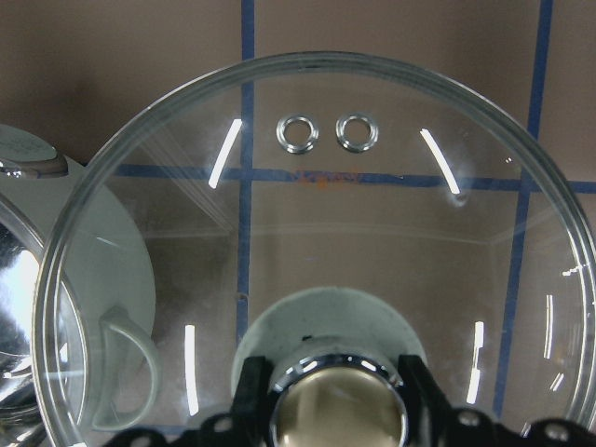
**How far off is the surface at (x=291, y=424) from whoever took this picture, in metres? Leave out the unit.**
0.127

**How far off is the surface at (x=295, y=99) from whoever took this picture, in metres? Leave out the unit.**
0.333

**How far off is the surface at (x=379, y=164) from whoever took this picture, in metres? Leave out the unit.**
0.355

**How far off is the surface at (x=49, y=277) from whoever took this picture, in metres? Leave out the unit.**
0.186

**How far off is the surface at (x=494, y=120) from whoever took this picture, in metres? Leave out the unit.**
0.184

